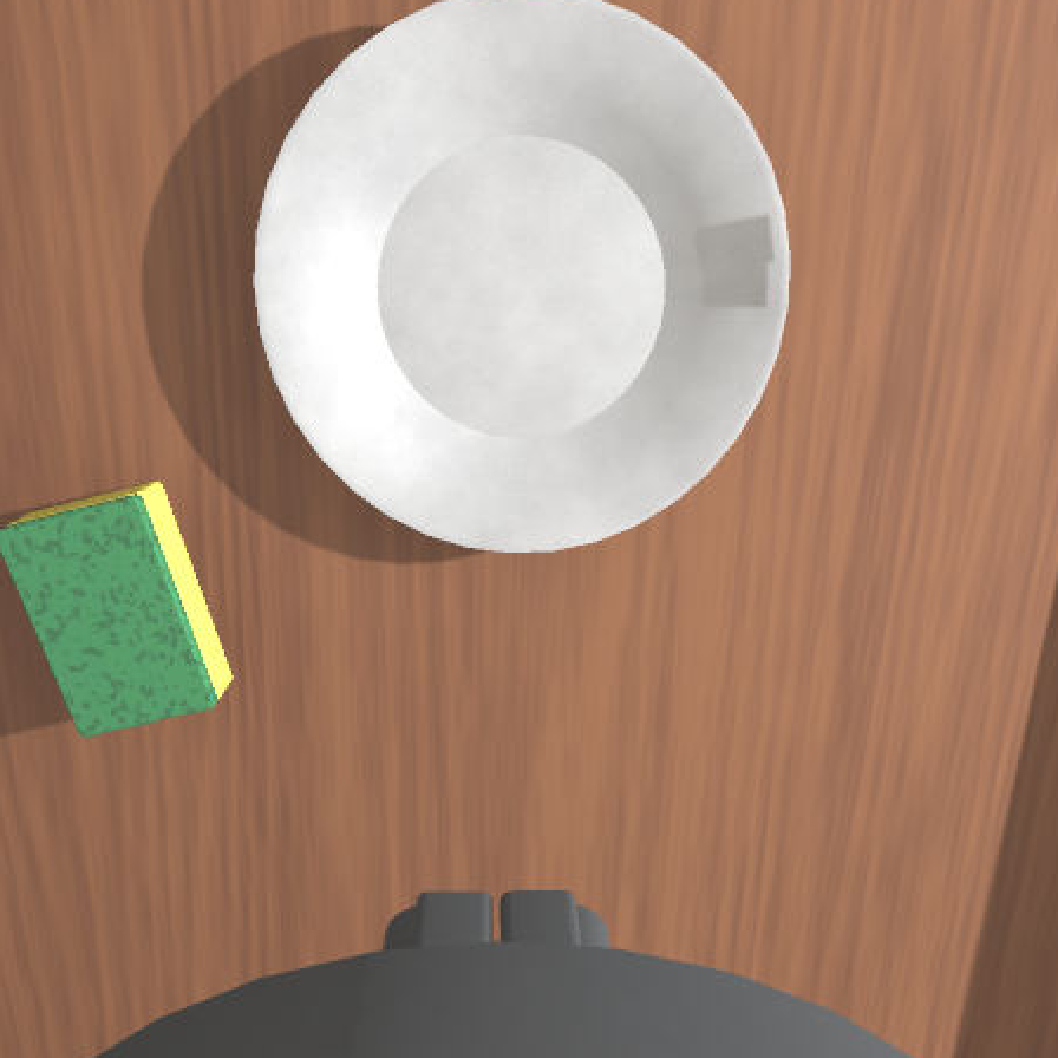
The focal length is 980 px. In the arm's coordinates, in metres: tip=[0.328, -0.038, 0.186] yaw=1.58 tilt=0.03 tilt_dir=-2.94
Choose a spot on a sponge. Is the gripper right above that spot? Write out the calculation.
Sponge: pixel (116, 610)
Going straight down, the gripper lands at: (497, 492)
Gap right in the picture ≈ -0.140 m
Gap up in the picture ≈ -0.040 m
Picture right, in the arm's axes = (cos(yaw), sin(yaw)) = (cos(1.58), sin(1.58)) = (-0.009, 1.000)
Picture up, in the arm's axes = (-sin(yaw), cos(yaw)) = (-1.000, -0.009)
Move = gap right · picture right + gap up · picture up = -0.140 · (-0.009, 1.000) + (-0.040) · (-1.000, -0.009) = (0.041, -0.140) m
Target = tip + move = (0.328, -0.038) + (0.041, -0.140) = (0.369, -0.178) m
Length of the move = √(0.041² + (-0.140)²) = 0.146 m
Lined up (within 0.02 m)? 0.146 ≥ 0.02, so no
